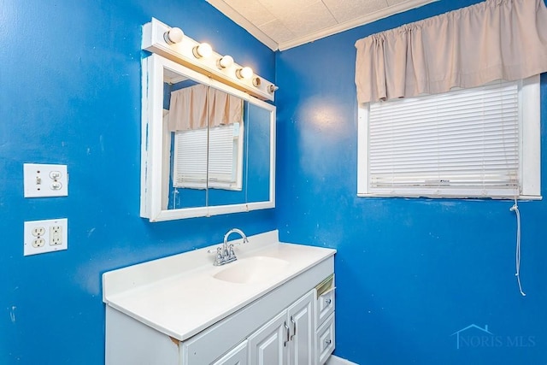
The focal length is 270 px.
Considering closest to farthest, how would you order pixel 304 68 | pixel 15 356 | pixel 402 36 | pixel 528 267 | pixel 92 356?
1. pixel 15 356
2. pixel 92 356
3. pixel 528 267
4. pixel 402 36
5. pixel 304 68

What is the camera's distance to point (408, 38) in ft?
5.29

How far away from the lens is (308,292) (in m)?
1.55

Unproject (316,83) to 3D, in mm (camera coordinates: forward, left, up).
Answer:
(1979, -313, 719)

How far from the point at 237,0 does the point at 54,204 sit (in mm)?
1450

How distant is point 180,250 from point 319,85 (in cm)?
144

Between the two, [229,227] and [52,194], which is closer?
[52,194]

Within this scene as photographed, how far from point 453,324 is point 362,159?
1.06m

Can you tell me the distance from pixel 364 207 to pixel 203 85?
4.04 ft

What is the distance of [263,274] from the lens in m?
1.67

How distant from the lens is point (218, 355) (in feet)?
3.18

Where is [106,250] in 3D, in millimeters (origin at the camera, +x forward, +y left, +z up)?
(1146, 703, -284)

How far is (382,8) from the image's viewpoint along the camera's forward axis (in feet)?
5.55

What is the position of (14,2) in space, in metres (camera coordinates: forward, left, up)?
(0.93, 0.88, 0.61)

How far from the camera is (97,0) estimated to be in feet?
3.71

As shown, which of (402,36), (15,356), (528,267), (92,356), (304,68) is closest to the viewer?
(15,356)

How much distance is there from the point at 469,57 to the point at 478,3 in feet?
0.93

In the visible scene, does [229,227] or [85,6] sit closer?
[85,6]

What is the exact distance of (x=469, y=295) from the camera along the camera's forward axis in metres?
1.47

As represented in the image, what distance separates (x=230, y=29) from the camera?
5.77 feet

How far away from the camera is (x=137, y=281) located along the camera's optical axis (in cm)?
122

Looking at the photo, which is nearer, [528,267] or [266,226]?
[528,267]

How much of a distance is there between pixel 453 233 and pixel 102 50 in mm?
1944
